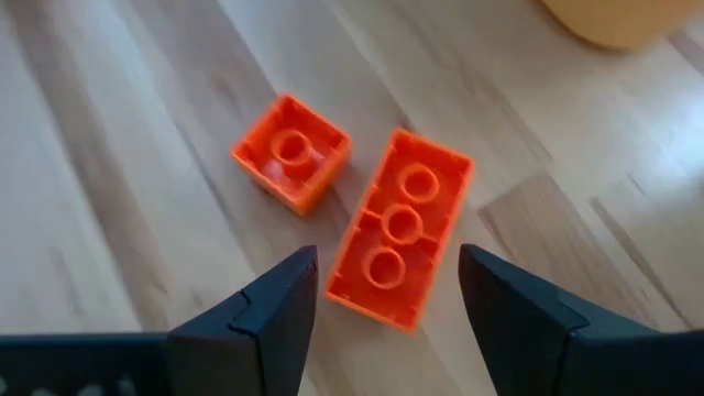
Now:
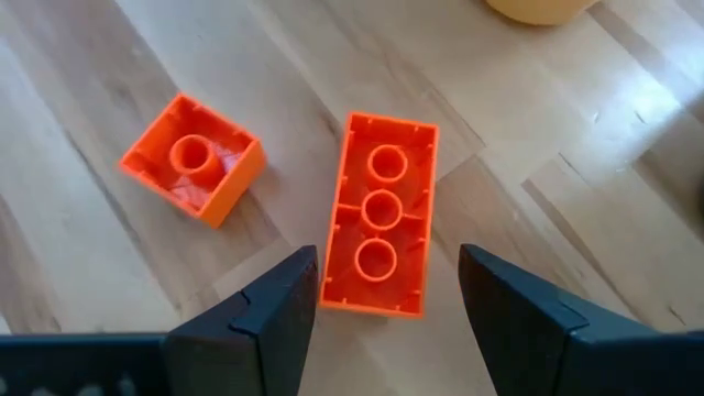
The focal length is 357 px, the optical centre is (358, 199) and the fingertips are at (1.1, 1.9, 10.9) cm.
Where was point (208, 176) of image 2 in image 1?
[302, 169]
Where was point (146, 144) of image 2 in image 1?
[253, 136]
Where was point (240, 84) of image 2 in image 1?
[327, 87]
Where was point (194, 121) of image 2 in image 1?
[294, 118]
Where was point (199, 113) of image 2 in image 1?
[300, 112]
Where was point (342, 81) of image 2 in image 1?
[420, 91]
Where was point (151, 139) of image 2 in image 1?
[257, 131]
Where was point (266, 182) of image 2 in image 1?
[350, 178]
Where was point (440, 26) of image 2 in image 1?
[514, 44]
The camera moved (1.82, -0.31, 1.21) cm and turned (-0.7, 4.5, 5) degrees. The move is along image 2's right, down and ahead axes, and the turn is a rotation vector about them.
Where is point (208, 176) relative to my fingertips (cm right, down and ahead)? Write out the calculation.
Same point in image 1: (302, 169)
Lens distortion: small
Without the rotation = (302, 169) rotated by (0.7, -4.5, -5) degrees = (270, 170)
Disparity in x = 270 − 208 = 62 px
Pixels from centre = 270 − 358 = -88 px
Depth = (focal length × move right − pixels from centre × move ahead) ÷ disparity = (357 × 1.82 − (-88) × 1.21) ÷ 62 = (649.74 − (-106.48)) ÷ 62 = 756.22 ÷ 62 = 12.2 cm
Right of the camera = (x − centre x) × depth ÷ focal length = (208 − 358) × 12.2 ÷ 357 = -5.1 cm
Down from the camera = (y − centre y) × depth ÷ focal length = (176 − 199) × 12.2 ÷ 357 = -0.8 cm
Offset = (right, down, depth) − fingertips = (-5.1, -0.8, 12.2) − (1.1, 1.9, 10.9) = (-6.2, -2.7, 1.3) cm
Would closing now pinch that exact spot? no
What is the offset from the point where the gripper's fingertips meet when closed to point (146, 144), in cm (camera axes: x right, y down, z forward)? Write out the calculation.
Same point in image 1: (253, 136)
Lens distortion: small
Without the rotation = (253, 136) rotated by (0.7, -4.5, -5) degrees = (216, 141)
Disparity in x = 216 − 146 = 70 px
Pixels from centre = 216 − 358 = -142 px
Depth = (focal length × move right − pixels from centre × move ahead) ÷ disparity = (357 × 1.82 − (-142) × 1.21) ÷ 70 = (649.74 − (-171.82)) ÷ 70 = 821.56 ÷ 70 = 11.7 cm
Right of the camera = (x − centre x) × depth ÷ focal length = (146 − 358) × 11.7 ÷ 357 = -6.9 cm
Down from the camera = (y − centre y) × depth ÷ focal length = (144 − 199) × 11.7 ÷ 357 = -1.8 cm
Offset = (right, down, depth) − fingertips = (-6.9, -1.8, 11.7) − (1.1, 1.9, 10.9) = (-8.0, -3.7, 0.8) cm
Would closing now pinch that exact spot? no
